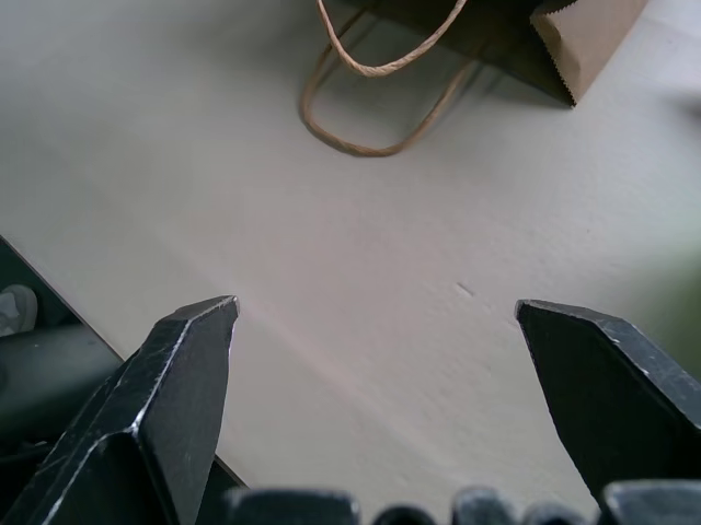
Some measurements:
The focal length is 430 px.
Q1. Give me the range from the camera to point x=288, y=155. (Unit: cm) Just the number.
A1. 21

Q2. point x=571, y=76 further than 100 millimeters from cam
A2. yes

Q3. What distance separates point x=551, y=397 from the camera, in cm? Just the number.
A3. 9

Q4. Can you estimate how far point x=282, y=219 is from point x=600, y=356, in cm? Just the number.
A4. 15

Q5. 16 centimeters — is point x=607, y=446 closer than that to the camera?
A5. yes

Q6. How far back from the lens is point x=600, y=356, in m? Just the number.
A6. 0.07

